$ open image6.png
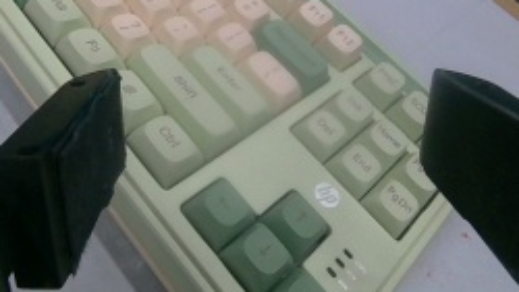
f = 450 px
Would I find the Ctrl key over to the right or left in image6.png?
left
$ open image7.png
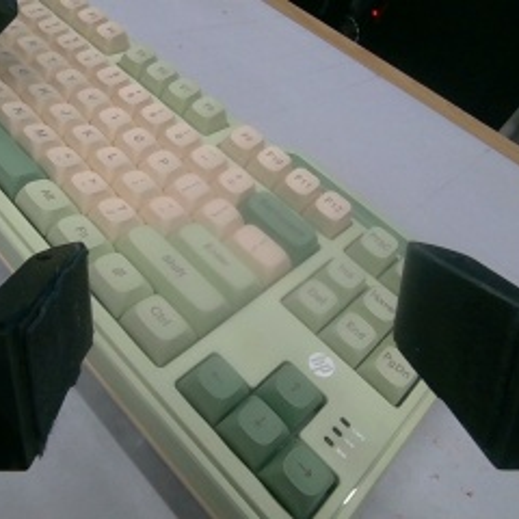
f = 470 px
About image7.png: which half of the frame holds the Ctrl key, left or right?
left
